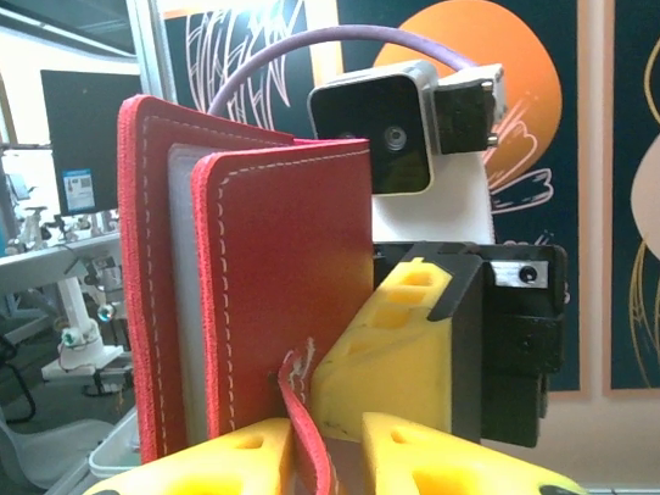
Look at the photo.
**Question:** is the wallet @ (256, 267) behind the surface at (400, 188) depth-wise
Return a boolean.
**Answer:** false

**Question:** Could you estimate how far the surface at (447, 131) is from the camera, in inches? Number only.
**Answer:** 6.7

**Question:** What depth does the camera see the surface at (340, 423) at, in inches? Number only.
**Answer:** 4.1

**Question:** Tell me the distance from the viewpoint to the surface at (17, 363). Answer in inches. Number only.
**Answer:** 127.3

**Question:** When you look at this photo, can you tell me which of the two, the surface at (95, 326) or the surface at (592, 478), is positioned farther away from the camera that took it?
**Answer:** surface at (95, 326)

**Question:** Between the surface at (6, 210) and the wallet @ (256, 267), what's the distance, in inches? Number only.
**Answer:** 173.8

**Question:** How long would a straight line from the surface at (17, 363) to the surface at (447, 131) be, in inches? Number only.
**Answer:** 152.5

**Question:** Distance between the surface at (592, 478) and the surface at (95, 326) please
Answer in inches. Number only.
**Answer:** 46.3

